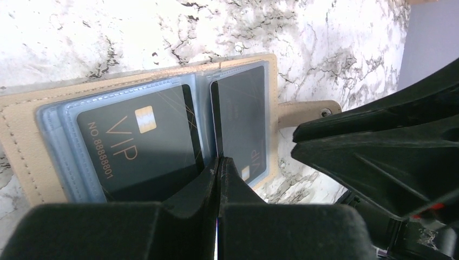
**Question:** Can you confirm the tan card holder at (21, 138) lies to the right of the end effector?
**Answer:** no

